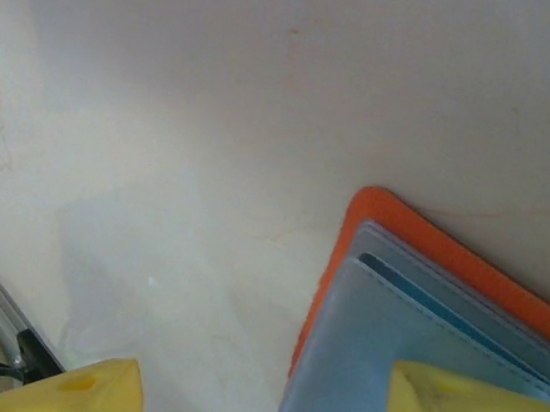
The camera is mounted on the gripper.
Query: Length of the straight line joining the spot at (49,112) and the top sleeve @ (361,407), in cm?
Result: 19.7cm
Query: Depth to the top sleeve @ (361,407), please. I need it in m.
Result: It's roughly 0.118m from the lens.
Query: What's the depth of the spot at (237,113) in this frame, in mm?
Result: Looks like 137mm.
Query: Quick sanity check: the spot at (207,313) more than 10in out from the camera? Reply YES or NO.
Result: NO
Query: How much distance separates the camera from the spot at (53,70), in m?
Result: It's roughly 0.215m from the lens.
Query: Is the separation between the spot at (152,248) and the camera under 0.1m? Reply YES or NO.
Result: NO
